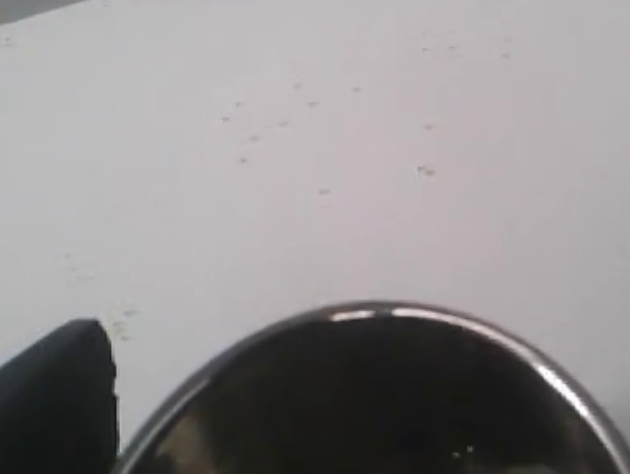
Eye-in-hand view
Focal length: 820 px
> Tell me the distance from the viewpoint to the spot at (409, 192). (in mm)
approximately 232 millimetres
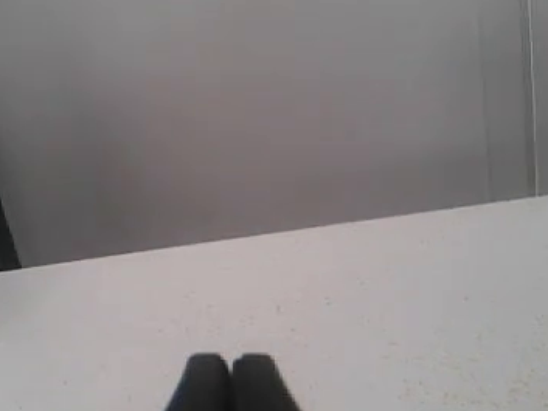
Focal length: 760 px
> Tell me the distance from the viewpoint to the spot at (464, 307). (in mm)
approximately 562 millimetres
